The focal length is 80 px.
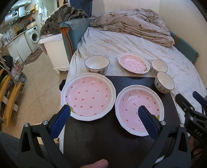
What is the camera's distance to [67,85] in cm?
29.4

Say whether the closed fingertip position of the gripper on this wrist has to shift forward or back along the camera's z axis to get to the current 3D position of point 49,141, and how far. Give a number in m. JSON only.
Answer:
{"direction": "back", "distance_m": 0.091}

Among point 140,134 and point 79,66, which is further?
point 79,66

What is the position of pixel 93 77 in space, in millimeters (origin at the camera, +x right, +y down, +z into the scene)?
(-46, -21, 333)

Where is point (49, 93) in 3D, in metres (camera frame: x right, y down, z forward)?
(-0.671, 0.134, 0.810)

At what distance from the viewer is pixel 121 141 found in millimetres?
198

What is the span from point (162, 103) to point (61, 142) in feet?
1.297

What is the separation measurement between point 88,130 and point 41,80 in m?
1.167

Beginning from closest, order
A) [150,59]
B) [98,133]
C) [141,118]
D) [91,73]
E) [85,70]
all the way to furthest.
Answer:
[141,118] < [98,133] < [91,73] < [85,70] < [150,59]

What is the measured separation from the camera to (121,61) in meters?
0.446

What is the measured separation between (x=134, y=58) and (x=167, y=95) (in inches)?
12.30

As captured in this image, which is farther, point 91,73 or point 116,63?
point 116,63

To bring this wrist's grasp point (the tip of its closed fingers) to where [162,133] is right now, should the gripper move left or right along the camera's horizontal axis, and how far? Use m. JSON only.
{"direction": "right", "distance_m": 0.052}

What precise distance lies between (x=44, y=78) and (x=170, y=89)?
4.632ft

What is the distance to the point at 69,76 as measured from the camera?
1.219 feet

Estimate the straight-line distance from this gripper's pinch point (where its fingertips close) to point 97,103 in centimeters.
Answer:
15.2

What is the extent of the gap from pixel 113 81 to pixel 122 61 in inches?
6.86

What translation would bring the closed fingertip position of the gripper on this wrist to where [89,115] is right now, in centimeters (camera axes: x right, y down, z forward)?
(-4.8, 6.8, 10.7)

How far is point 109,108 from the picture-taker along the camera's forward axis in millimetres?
241

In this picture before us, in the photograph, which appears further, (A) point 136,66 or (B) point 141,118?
(A) point 136,66

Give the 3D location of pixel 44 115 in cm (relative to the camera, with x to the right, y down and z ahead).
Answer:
(-65.5, 35.5, 63.4)

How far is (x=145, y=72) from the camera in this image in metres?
0.377

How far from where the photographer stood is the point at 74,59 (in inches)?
17.12

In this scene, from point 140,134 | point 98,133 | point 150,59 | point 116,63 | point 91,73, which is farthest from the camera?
point 150,59

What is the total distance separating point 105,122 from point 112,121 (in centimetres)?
2.2

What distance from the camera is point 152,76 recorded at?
39.5 cm

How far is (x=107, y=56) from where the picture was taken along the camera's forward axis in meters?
0.481
